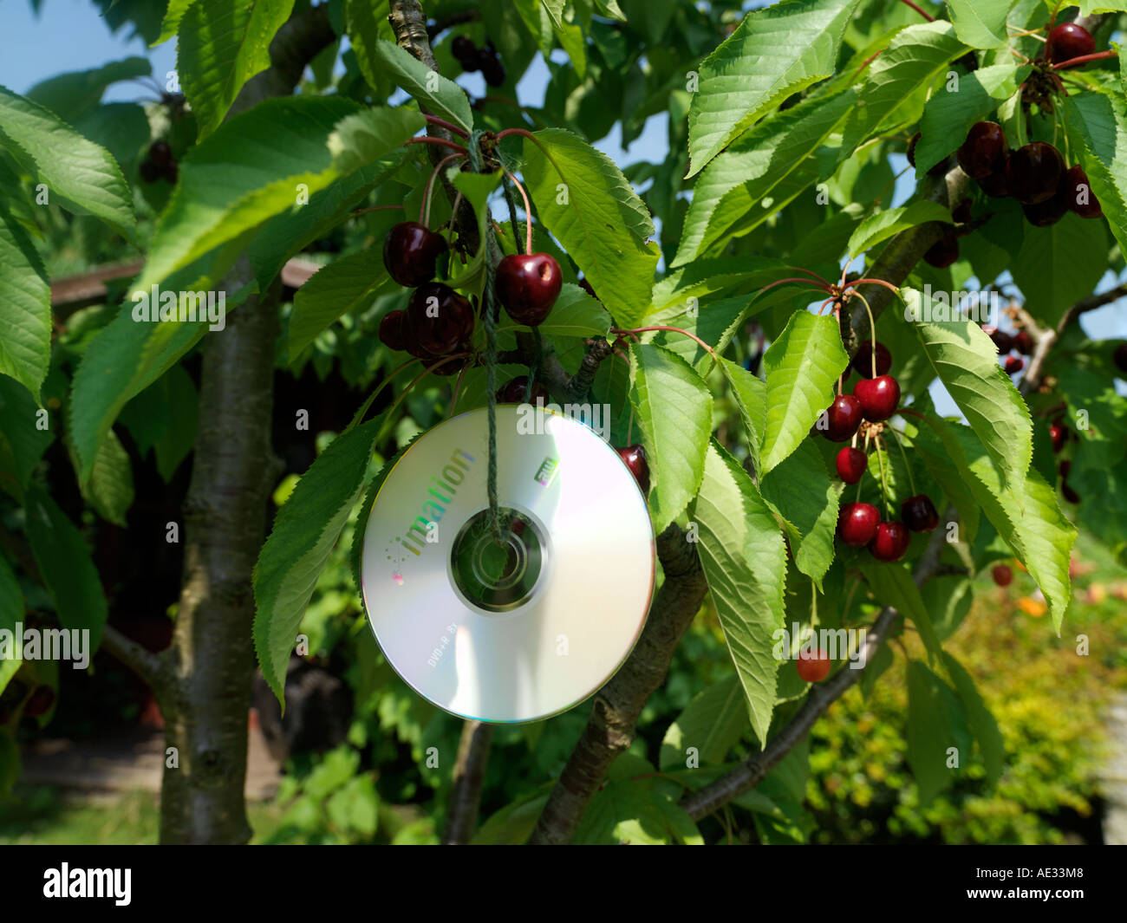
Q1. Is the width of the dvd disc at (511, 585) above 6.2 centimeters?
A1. yes

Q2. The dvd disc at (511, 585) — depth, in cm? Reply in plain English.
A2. In this image, the depth of the dvd disc at (511, 585) is roughly 43.5 centimeters.

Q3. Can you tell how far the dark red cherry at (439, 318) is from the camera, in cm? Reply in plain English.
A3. The z-distance from the camera to the dark red cherry at (439, 318) is 42.3 centimeters.

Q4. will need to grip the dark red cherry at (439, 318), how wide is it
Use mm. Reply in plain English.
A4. Edge to edge, the dark red cherry at (439, 318) spans 25 millimeters.

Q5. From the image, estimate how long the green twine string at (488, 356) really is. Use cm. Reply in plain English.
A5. The length of the green twine string at (488, 356) is about 14.6 centimeters.

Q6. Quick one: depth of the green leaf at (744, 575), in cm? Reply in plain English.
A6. The green leaf at (744, 575) lies at roughly 45.8 centimeters from the camera.

